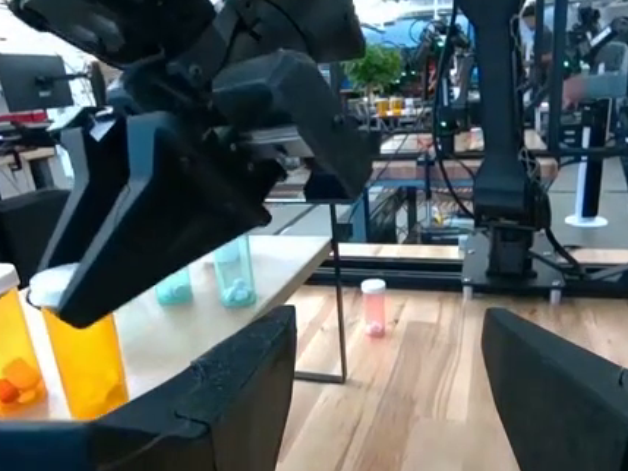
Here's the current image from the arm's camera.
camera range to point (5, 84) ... 3.662 meters
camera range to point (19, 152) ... 3.516 meters
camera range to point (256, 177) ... 0.214 meters
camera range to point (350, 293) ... 0.649 meters
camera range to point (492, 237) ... 0.594 meters
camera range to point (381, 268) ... 0.695 meters
